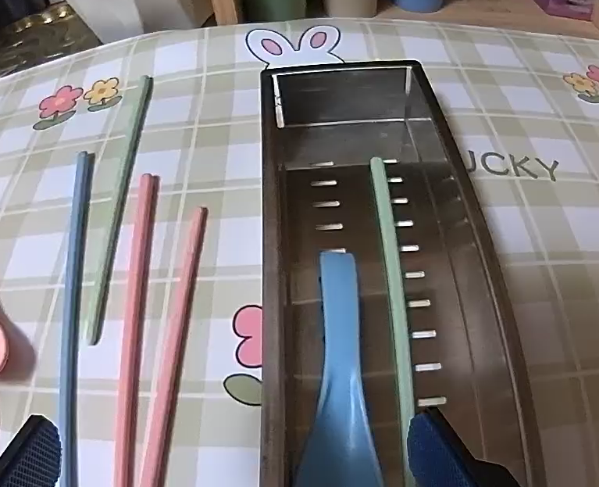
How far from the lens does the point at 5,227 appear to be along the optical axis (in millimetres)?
271

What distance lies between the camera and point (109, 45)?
0.389 metres

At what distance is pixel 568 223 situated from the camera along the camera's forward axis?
24.5 cm

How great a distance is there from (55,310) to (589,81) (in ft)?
1.408

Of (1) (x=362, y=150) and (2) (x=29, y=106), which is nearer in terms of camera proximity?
(1) (x=362, y=150)

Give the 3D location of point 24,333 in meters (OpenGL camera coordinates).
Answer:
(-0.144, -0.045, -0.222)

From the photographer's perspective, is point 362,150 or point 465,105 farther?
point 465,105

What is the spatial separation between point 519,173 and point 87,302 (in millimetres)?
258

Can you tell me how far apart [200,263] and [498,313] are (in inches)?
5.75

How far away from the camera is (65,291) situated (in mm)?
235

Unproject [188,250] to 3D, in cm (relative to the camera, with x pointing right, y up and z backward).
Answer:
(-5.7, -0.3, -24.5)

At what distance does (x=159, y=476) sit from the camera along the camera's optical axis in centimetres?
17.6

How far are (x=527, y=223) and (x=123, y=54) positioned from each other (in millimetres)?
336

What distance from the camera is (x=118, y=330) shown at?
22.0cm

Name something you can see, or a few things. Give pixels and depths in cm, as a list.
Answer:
- steel tray (275, 370): 16.2 cm
- green chopstick (394, 308): 21.8 cm
- blue spoon (340, 425): 17.2 cm

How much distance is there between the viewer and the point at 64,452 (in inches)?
7.16

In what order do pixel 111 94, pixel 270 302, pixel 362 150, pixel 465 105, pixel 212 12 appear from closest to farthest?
1. pixel 270 302
2. pixel 362 150
3. pixel 465 105
4. pixel 111 94
5. pixel 212 12

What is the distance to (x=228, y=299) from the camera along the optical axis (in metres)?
0.228
